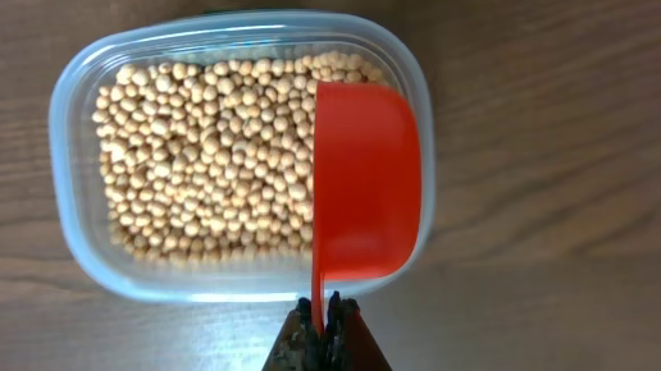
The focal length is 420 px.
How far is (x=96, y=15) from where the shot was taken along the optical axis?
232 millimetres

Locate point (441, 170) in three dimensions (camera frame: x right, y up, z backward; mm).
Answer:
(63, 8, -239)

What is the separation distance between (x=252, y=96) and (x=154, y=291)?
0.10 meters

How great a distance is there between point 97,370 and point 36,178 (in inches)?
5.04

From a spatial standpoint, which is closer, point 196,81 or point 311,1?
point 196,81

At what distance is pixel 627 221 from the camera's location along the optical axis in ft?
0.79

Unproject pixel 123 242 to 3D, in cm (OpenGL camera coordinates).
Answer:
(-9.5, -2.6, -18.5)

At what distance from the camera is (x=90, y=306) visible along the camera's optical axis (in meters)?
0.25

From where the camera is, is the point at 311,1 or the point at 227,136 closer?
the point at 227,136

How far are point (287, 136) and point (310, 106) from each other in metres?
0.02

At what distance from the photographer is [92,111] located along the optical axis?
176 mm

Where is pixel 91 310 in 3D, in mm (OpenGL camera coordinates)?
(-151, -79, -253)

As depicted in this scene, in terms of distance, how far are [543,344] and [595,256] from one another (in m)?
0.06

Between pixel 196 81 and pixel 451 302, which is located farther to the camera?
pixel 451 302

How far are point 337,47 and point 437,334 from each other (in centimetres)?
17.6

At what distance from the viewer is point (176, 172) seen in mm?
188

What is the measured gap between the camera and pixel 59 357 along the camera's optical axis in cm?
25.8

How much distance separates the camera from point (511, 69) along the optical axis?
0.23 meters

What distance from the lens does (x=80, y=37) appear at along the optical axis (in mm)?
234

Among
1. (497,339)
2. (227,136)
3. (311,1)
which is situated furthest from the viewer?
(497,339)

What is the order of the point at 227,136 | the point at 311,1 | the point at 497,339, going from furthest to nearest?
the point at 497,339 → the point at 311,1 → the point at 227,136

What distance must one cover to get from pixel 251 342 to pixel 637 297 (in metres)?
0.23

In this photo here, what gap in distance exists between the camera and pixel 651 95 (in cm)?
23.2
